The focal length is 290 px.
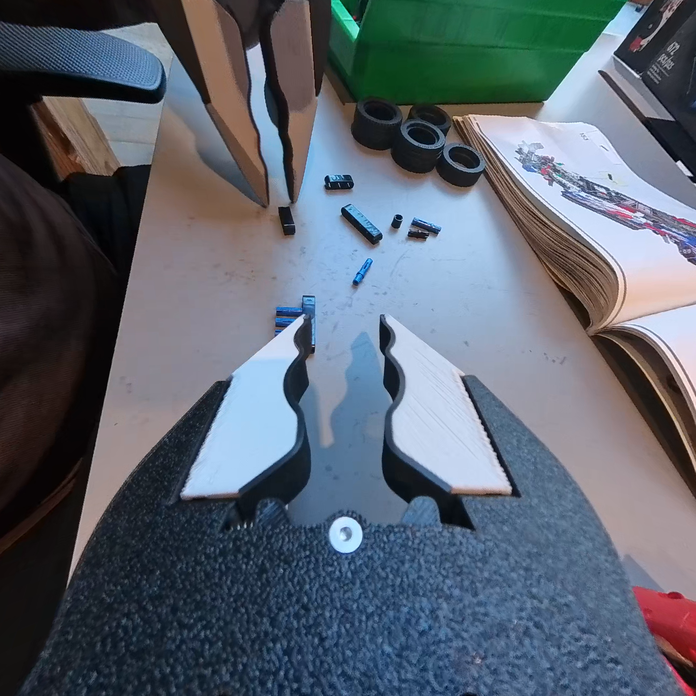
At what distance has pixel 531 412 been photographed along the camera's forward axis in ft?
0.609

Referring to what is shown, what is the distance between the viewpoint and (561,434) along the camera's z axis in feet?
0.600

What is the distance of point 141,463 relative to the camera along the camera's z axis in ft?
0.222

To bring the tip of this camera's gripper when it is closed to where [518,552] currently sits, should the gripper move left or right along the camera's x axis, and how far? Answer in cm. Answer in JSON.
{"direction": "right", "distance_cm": 3.1}

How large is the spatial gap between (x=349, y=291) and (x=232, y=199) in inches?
4.49

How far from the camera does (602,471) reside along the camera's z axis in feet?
0.581

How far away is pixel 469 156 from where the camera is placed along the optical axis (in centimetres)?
27.8

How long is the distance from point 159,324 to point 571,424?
0.260 metres

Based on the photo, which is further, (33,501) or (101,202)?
(101,202)

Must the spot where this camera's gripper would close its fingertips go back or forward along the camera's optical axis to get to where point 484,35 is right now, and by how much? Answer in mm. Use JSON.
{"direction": "forward", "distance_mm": 121}

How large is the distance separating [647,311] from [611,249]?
55 millimetres

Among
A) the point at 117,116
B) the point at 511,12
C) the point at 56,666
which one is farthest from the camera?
the point at 117,116

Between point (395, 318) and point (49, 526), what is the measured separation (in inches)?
10.51

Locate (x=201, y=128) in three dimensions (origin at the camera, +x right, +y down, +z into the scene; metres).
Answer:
(-0.122, -0.184, 0.244)

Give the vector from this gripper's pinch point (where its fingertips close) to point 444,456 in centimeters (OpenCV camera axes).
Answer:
(2.4, 4.0, -8.3)

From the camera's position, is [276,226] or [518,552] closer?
[518,552]

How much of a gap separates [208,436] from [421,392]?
60mm

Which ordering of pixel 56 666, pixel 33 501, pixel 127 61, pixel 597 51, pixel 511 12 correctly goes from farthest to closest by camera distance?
pixel 597 51
pixel 127 61
pixel 511 12
pixel 33 501
pixel 56 666

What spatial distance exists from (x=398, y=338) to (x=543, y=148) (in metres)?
0.332

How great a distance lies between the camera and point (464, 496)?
0.062 metres

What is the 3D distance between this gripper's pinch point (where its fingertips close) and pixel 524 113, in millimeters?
397

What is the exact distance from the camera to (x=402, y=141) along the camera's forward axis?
9.97 inches

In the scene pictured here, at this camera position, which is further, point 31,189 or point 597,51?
point 597,51

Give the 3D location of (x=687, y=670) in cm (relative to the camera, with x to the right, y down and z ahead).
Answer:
(13.4, 12.8, 11.5)

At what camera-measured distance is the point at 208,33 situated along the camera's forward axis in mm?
150

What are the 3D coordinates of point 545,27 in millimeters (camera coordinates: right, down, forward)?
(194, -314, 286)

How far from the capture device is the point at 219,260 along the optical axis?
0.635 ft
